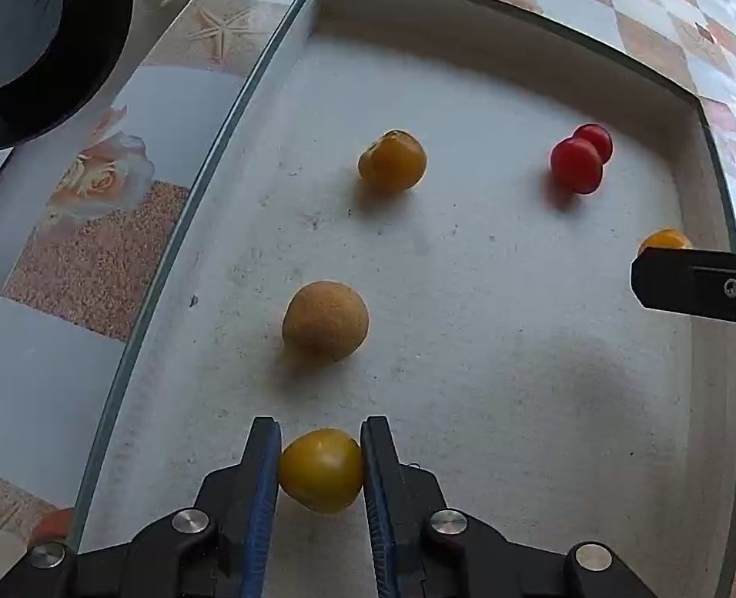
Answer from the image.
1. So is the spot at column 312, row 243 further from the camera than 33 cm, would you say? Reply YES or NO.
NO
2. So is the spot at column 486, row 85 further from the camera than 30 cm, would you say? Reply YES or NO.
NO
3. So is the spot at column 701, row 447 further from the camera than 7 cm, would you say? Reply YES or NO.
YES
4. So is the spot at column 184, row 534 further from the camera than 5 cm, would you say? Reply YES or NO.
YES
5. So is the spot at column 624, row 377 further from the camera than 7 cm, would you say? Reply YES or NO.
YES
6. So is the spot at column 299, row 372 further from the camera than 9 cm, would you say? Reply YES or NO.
YES
